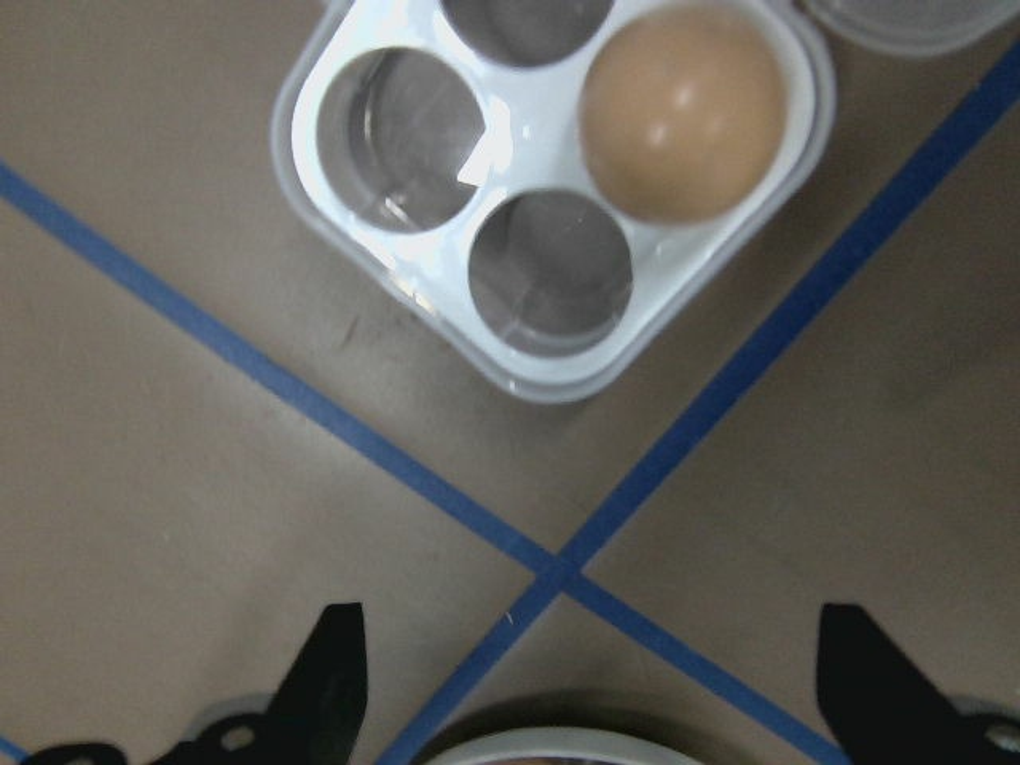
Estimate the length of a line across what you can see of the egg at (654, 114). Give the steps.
True span: about 4.1 cm
Opposite edges: (579, 114), (788, 114)
Apparent span = 788 - 579 = 209 px
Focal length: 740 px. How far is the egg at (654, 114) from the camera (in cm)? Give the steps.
Distance = focal length * true span / apparent span = 740 * 4.1 / 209 = 14.5 cm
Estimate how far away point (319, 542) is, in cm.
26.2
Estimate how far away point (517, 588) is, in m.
0.257
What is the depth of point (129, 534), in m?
0.274
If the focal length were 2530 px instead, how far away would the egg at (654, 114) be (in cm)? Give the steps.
Distance = focal length * true span / apparent span = 2530 * 4.1 / 209 = 49.6 cm
